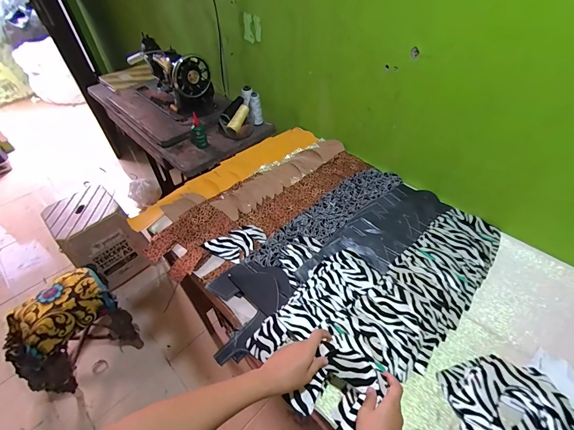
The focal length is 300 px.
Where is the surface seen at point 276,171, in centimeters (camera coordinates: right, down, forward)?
(-3.2, -13.4, 91.8)

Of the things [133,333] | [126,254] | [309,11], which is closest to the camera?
[309,11]

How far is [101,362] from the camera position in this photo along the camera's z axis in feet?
4.24

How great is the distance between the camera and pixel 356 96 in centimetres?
84.8

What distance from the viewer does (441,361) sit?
549 millimetres

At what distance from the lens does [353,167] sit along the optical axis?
3.061ft

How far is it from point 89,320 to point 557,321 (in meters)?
1.36

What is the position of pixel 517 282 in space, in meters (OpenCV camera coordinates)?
(0.498, 0.146, 0.650)

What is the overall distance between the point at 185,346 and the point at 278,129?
103.2 centimetres

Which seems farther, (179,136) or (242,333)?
(179,136)

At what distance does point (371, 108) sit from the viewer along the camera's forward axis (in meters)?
0.84

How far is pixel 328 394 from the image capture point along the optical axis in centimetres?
52.2

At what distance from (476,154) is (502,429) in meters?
0.56

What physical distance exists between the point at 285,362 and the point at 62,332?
996 mm

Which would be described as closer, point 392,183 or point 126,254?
point 392,183

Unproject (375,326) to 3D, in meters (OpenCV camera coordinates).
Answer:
(0.168, 0.213, 0.573)

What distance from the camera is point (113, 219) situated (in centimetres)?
136.9

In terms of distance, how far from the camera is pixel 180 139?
108.4cm

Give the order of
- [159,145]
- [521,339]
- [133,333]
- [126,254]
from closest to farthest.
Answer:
1. [521,339]
2. [159,145]
3. [133,333]
4. [126,254]

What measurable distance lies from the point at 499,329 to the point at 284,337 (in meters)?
0.42

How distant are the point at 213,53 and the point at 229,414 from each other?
54.46 inches

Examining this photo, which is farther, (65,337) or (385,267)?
(65,337)

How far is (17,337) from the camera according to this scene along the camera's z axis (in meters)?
1.14
